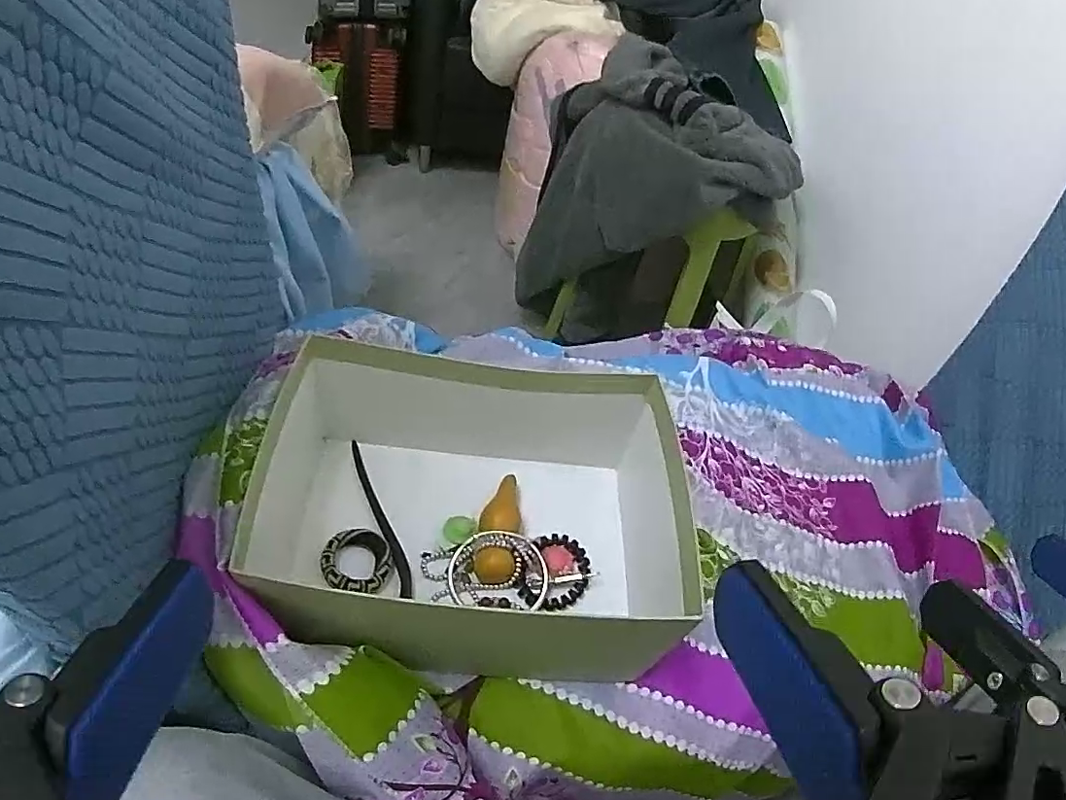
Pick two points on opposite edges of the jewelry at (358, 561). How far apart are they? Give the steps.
Actual span: about 4.9 cm
Opposite edges: (320, 561), (394, 561)
Span in the image = 394 - 320 = 74 px
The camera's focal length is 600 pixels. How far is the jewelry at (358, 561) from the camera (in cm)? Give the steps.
Distance from the camera = focal length * actual span / span in the image = 600 * 4.9 / 74 = 39.7 cm
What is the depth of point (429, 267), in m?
1.34
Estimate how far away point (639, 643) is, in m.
0.29
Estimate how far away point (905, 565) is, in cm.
41.7
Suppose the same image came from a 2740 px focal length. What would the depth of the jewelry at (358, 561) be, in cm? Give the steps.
Distance from the camera = focal length * actual span / span in the image = 2740 * 4.9 / 74 = 181.4 cm
